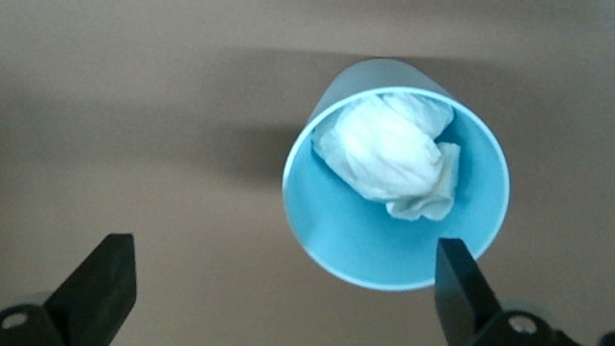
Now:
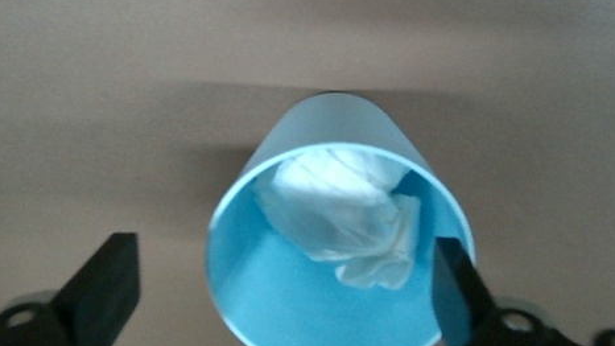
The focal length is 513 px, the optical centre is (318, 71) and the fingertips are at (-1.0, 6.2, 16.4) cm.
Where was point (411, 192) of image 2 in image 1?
[452, 140]
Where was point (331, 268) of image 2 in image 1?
[382, 204]
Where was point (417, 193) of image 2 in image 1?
[458, 141]
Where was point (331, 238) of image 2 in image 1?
[382, 179]
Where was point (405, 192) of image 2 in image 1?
[447, 140]
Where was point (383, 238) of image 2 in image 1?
[427, 178]
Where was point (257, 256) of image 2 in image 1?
[320, 195]
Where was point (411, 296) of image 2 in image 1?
[452, 227]
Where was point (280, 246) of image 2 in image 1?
[338, 186]
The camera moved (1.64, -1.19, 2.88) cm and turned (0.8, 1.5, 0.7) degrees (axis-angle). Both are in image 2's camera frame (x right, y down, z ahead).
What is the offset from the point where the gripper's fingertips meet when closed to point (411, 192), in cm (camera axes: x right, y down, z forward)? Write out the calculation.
Same point in image 1: (452, 140)
Lens distortion: small
Without the rotation = (452, 140) rotated by (-0.8, -1.5, -0.7) degrees = (439, 145)
Shift in y = 145 - 192 = -47 px
Pixels from centre = 145 - 71 = 74 px
Depth = (focal length × move down - pixels from centre × move ahead) / shift = (513 × (-1.19) - 74 × 2.88) / (-47) = (-610.47 - 213.12) / (-47) = -823.59 / (-47) = 17.5 cm
Right of the camera = (x - centre x) × depth / focal length = (411 - 318) × 17.5 / 513 = 3.2 cm
Down from the camera = (y - centre y) × depth / focal length = (192 - 71) × 17.5 / 513 = 4.1 cm
Offset = (right, down, depth) - fingertips = (3.2, 4.1, 17.5) - (-1.0, 6.2, 16.4) = (4.2, -2.1, 1.1) cm
Between the fingers? no
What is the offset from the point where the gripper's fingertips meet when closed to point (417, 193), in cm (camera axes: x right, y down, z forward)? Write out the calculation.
Same point in image 1: (458, 141)
Lens distortion: small
Without the rotation = (458, 141) rotated by (-0.8, -1.5, -0.7) degrees = (445, 146)
Shift in y = 146 - 193 = -47 px
Pixels from centre = 146 - 71 = 75 px
Depth = (focal length × move down - pixels from centre × move ahead) / shift = (513 × (-1.19) - 75 × 2.88) / (-47) = (-610.47 - 216) / (-47) = -826.47 / (-47) = 17.6 cm
Right of the camera = (x - centre x) × depth / focal length = (417 - 318) × 17.6 / 513 = 3.4 cm
Down from the camera = (y - centre y) × depth / focal length = (193 - 71) × 17.6 / 513 = 4.2 cm
Offset = (right, down, depth) - fingertips = (3.4, 4.2, 17.6) - (-1.0, 6.2, 16.4) = (4.4, -2.0, 1.2) cm
Between the fingers? no
